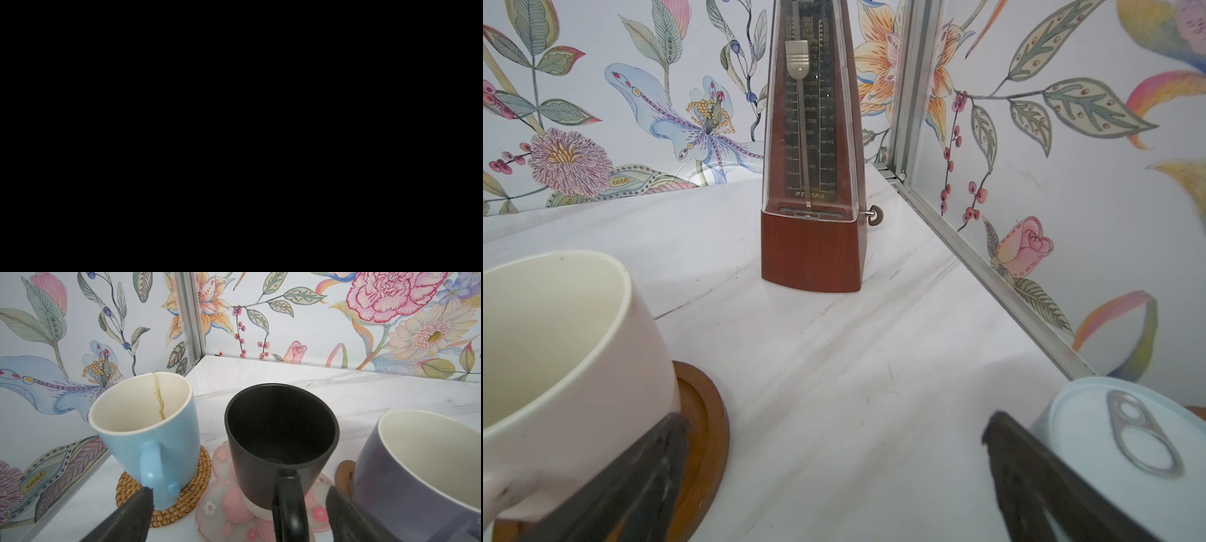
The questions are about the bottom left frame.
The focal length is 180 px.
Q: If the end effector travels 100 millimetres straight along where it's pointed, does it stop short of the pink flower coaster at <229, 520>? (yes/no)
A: No.
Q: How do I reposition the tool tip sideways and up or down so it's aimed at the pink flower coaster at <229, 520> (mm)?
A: left by 8, down by 96
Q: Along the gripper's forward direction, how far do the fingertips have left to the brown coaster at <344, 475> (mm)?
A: 86
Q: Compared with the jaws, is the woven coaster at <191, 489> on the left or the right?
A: left
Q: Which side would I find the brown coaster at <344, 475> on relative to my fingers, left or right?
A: right
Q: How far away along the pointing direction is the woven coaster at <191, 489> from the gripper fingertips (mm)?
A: 75
